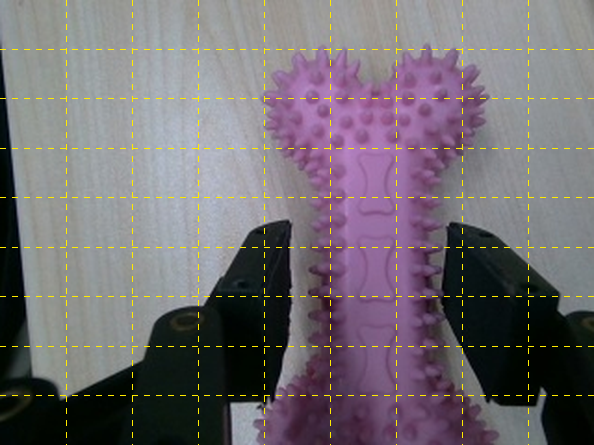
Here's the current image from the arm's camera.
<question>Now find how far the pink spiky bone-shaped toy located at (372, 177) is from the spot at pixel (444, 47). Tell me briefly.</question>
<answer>approx 69 mm</answer>
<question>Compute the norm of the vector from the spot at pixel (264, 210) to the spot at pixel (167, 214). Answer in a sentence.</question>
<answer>I get 32 mm.</answer>
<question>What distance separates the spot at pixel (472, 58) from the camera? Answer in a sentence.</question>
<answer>Its depth is about 126 mm.</answer>
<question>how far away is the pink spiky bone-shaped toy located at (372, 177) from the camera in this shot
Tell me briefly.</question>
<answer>88 mm from the camera.</answer>
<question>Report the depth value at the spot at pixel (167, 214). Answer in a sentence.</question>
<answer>The camera is 134 mm from the spot at pixel (167, 214).</answer>
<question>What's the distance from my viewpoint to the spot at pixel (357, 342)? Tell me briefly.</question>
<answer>78 mm.</answer>
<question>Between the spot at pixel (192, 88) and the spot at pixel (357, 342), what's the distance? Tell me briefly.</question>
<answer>103 mm</answer>
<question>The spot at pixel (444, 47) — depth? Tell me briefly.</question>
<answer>128 mm, roughly.</answer>
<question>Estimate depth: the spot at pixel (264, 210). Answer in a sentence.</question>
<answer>It's 130 mm away.</answer>
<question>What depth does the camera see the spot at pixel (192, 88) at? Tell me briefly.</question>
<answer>Roughly 139 mm from the viewpoint.</answer>
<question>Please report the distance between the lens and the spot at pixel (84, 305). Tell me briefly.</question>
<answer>134 mm.</answer>
